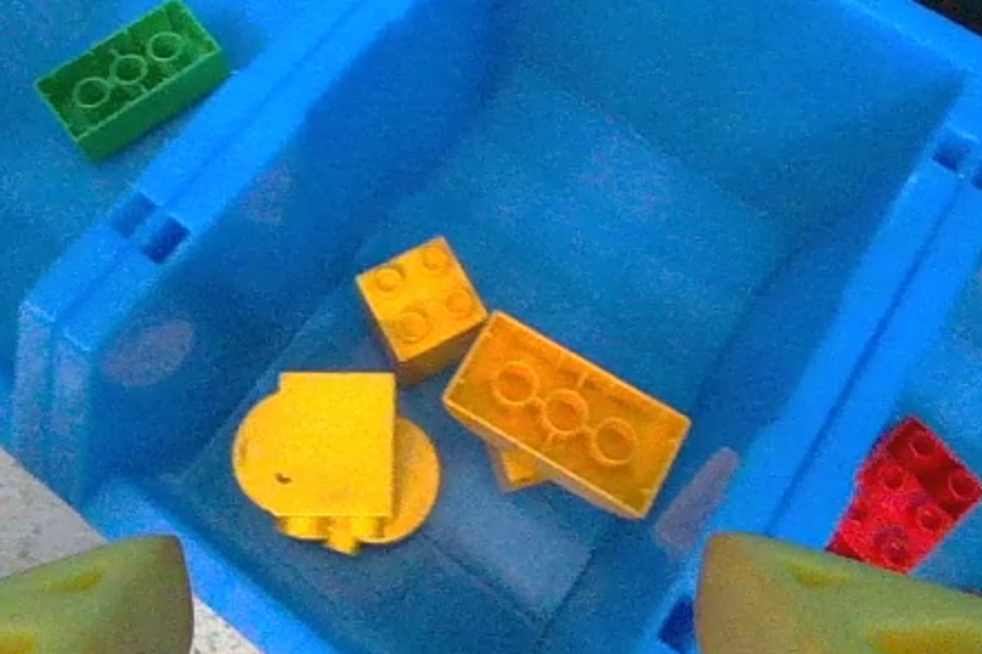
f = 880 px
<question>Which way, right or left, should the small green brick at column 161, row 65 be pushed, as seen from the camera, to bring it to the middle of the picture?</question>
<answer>right</answer>
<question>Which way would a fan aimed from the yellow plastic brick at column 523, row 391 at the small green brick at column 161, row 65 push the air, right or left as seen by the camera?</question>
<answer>left</answer>
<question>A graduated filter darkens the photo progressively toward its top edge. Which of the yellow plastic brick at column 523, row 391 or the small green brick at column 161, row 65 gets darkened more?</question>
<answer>the small green brick</answer>
